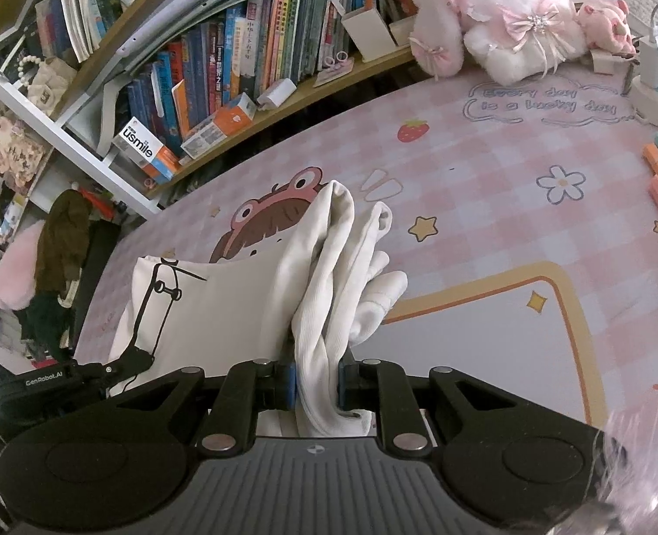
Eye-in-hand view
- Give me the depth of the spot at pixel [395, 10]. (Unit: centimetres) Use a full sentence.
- The spot at pixel [395, 10] lies at roughly 34.4 cm from the camera.
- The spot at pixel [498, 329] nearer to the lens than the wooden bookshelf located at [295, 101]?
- Yes
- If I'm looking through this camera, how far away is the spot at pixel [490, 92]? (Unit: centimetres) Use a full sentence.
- The spot at pixel [490, 92] has a depth from the camera of 29.4 cm.
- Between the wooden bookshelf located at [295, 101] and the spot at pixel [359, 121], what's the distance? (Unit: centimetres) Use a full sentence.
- The estimated distance from the spot at pixel [359, 121] to the wooden bookshelf located at [295, 101] is 11.7 cm.
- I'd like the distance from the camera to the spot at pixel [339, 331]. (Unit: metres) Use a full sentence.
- The camera is separated from the spot at pixel [339, 331] by 0.119 m.
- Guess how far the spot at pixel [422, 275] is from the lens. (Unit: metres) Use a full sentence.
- The spot at pixel [422, 275] is at a depth of 0.235 m.
